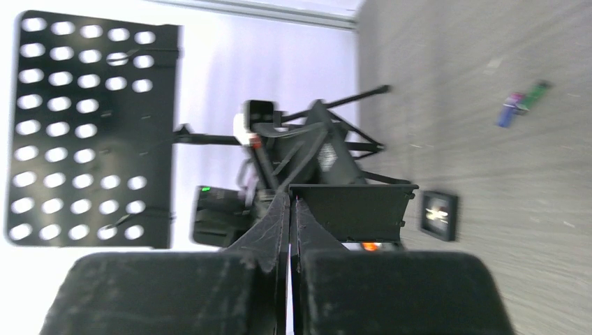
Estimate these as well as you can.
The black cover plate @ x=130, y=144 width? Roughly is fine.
10 in
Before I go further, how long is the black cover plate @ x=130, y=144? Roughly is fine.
16 in
